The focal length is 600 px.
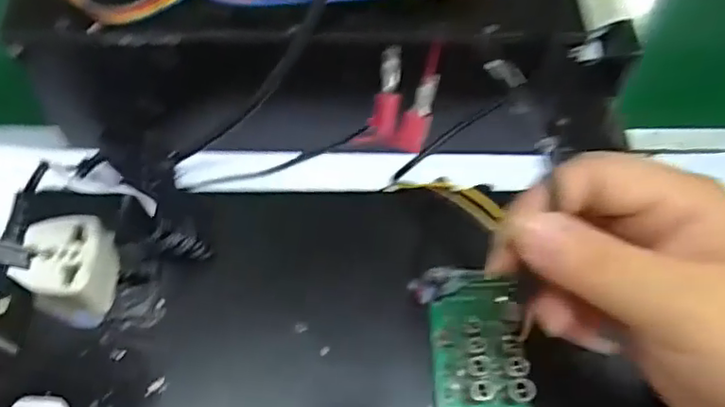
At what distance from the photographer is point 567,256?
19.2 cm

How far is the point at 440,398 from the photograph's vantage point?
26.7cm

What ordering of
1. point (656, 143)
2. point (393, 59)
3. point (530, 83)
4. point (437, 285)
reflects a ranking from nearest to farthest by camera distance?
point (393, 59)
point (437, 285)
point (530, 83)
point (656, 143)

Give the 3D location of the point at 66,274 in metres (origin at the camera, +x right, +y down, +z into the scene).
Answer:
(-0.129, 0.031, 0.250)

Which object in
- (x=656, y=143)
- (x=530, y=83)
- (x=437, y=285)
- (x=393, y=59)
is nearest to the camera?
(x=393, y=59)

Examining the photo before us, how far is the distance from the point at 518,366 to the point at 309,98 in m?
0.195

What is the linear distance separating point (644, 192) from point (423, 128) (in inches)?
3.57

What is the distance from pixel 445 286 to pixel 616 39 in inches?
9.31

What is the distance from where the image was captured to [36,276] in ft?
0.815

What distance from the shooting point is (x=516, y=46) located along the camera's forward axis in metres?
0.312

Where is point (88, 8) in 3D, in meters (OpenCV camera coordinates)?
(-0.139, -0.099, 0.294)

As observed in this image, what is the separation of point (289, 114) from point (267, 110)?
0.045 feet

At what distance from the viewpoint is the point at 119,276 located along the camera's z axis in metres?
0.281

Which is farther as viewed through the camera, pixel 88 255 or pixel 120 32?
pixel 120 32

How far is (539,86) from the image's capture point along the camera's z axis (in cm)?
32.6

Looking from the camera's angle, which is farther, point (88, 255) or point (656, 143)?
point (656, 143)

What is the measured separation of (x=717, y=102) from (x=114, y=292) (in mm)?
728

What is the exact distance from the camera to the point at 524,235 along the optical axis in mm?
197

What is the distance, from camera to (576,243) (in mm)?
192

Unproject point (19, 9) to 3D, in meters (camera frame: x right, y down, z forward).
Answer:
(-0.178, -0.101, 0.298)

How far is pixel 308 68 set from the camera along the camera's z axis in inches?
13.94

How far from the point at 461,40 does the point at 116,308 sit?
0.215 metres
